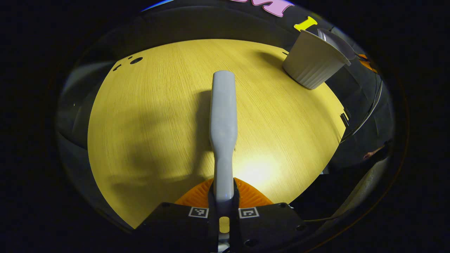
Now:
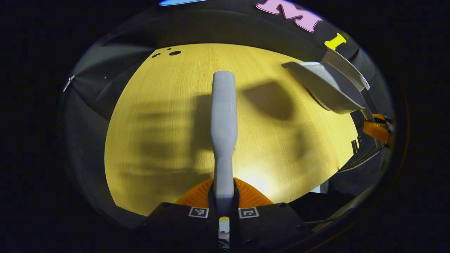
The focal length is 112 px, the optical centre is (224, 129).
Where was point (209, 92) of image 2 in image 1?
[181, 96]
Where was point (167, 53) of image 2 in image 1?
[128, 62]
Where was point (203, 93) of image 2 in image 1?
[174, 98]
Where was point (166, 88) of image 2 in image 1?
[132, 101]
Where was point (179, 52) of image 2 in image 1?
[141, 58]
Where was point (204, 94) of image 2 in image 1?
[176, 99]
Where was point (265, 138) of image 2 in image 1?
[258, 134]
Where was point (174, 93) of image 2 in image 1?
[143, 105]
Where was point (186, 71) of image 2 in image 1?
[151, 76]
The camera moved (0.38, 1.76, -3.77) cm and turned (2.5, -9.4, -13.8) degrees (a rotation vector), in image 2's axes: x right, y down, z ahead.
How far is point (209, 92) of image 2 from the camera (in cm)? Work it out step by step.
Match in image 1: (181, 96)
Lens distortion: too large to triangulate
Depth ≈ 27.0 cm
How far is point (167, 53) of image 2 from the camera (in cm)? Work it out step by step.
Match in image 1: (128, 62)
Lens distortion: too large to triangulate
Depth ≈ 32.9 cm
